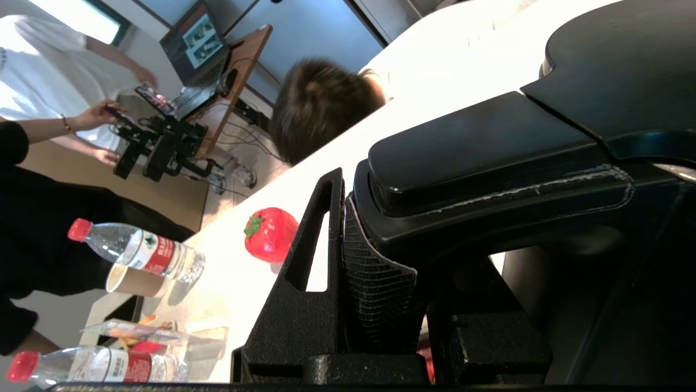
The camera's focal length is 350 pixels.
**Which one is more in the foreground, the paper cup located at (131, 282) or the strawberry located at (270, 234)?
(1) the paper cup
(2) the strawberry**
2

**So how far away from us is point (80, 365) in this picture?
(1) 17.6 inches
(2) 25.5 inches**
1

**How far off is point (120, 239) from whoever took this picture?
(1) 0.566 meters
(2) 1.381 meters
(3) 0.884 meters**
1

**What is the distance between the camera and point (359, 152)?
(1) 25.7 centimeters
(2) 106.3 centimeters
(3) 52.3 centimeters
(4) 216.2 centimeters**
3

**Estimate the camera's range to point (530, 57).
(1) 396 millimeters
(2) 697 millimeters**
1

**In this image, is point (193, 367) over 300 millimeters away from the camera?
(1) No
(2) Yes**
2

